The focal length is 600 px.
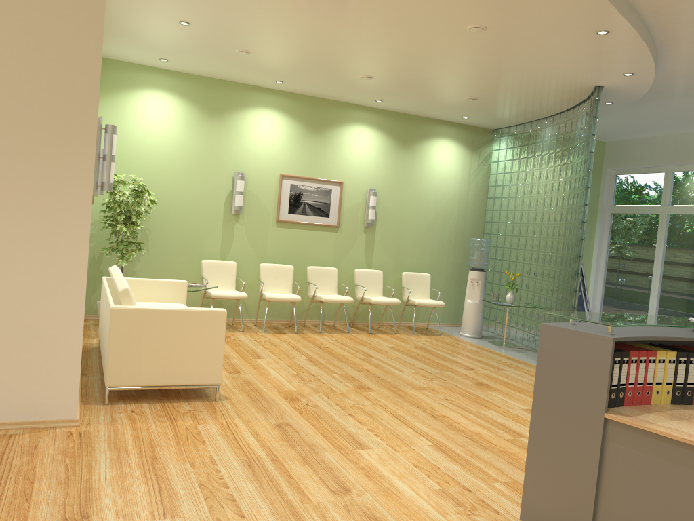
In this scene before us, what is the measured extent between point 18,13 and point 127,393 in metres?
2.84

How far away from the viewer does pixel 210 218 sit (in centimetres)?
833

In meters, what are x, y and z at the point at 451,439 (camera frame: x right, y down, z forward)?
(0.77, 1.32, 4.45)

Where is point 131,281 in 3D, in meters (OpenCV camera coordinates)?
(-2.28, 0.23, 6.36)

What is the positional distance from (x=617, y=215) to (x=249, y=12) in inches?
319

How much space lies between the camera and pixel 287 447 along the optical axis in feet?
13.1

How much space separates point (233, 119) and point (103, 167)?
418 centimetres

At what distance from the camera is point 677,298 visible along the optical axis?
9.75 m

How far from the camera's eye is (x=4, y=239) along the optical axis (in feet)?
12.4

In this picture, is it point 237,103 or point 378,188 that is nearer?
point 237,103

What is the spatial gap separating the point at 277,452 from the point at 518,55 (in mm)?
4471

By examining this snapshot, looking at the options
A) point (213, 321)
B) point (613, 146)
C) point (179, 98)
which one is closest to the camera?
point (213, 321)

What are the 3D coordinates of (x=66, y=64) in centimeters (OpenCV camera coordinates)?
(-179, -124, 382)

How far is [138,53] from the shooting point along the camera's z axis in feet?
23.8

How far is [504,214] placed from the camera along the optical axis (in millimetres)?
9684

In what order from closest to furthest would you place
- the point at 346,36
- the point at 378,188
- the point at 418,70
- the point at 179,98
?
the point at 346,36 → the point at 418,70 → the point at 179,98 → the point at 378,188

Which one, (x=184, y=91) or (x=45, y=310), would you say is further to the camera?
(x=184, y=91)

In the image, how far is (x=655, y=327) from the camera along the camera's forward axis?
3.42 m

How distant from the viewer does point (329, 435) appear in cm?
430

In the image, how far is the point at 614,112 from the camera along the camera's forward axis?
8.70 meters

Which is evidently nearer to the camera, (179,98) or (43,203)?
(43,203)

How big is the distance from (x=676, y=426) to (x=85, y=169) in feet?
12.1

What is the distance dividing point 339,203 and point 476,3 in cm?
461
